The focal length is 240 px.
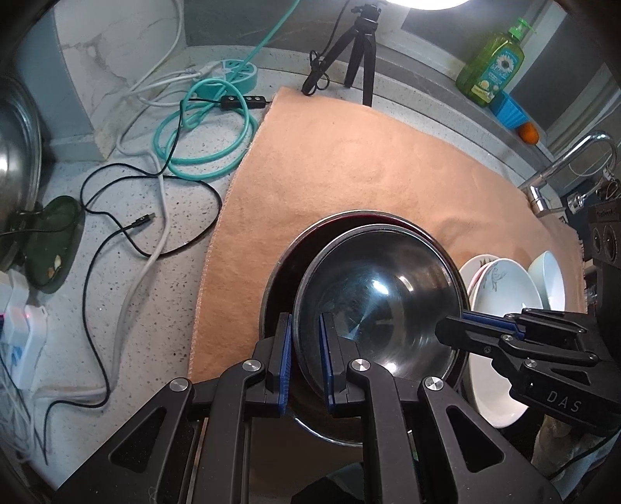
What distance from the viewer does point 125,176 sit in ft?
0.75

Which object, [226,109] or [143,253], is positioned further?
[226,109]

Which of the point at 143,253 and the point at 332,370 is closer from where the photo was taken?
the point at 332,370

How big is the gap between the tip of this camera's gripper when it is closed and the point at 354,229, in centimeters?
5.7

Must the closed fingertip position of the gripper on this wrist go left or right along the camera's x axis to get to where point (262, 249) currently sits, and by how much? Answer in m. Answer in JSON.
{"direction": "left", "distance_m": 0.037}

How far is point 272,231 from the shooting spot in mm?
206

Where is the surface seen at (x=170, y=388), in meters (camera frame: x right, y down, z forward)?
(-0.045, 0.044, 0.061)

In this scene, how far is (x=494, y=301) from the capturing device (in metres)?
0.21

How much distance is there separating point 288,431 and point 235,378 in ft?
0.42

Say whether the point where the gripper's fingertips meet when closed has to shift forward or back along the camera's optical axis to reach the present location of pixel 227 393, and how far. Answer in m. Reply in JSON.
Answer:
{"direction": "back", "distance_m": 0.067}

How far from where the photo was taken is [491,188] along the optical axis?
1.037 feet

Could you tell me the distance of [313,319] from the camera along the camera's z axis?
0.14 metres

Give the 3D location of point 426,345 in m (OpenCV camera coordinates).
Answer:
(0.083, 0.061, 0.143)

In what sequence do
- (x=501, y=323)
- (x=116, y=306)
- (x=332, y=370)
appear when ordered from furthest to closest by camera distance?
(x=116, y=306)
(x=501, y=323)
(x=332, y=370)

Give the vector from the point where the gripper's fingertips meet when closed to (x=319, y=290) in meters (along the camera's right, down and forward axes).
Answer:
(0.008, -0.016, 0.007)

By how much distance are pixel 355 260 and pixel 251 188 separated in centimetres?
12.6

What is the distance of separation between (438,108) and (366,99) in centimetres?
22.7

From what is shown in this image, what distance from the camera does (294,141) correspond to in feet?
0.81

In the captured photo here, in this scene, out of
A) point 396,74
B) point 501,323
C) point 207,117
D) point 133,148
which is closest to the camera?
point 501,323

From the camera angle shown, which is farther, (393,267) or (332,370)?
(393,267)

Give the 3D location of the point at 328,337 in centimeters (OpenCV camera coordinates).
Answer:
(0.9, 3.4, 9.7)

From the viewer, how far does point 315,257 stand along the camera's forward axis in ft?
0.40

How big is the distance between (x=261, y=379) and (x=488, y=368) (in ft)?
0.86

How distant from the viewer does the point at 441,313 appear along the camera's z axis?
0.14 meters

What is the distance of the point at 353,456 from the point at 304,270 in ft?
0.58

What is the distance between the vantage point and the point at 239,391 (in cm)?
6.5

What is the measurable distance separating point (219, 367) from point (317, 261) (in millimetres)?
115
